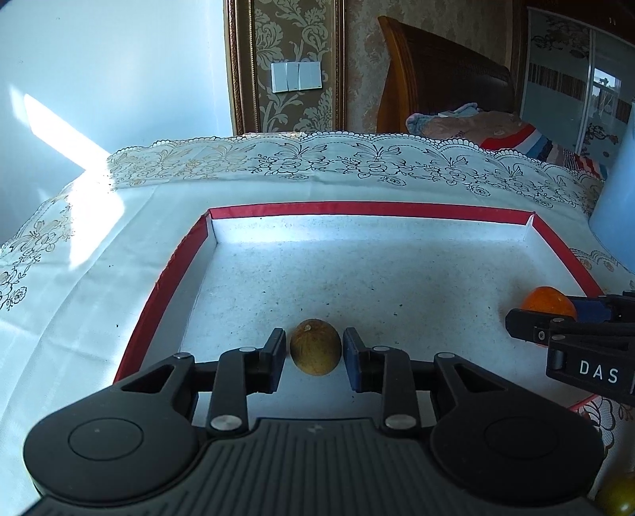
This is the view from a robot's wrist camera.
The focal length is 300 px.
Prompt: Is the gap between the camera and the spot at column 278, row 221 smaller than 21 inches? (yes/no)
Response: yes

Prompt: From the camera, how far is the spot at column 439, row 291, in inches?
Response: 8.0 inches, roughly.

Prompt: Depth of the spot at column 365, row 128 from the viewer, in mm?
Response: About 1088 millimeters from the camera.

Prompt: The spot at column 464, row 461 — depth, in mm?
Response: 43 millimeters.

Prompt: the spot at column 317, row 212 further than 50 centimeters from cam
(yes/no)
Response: no

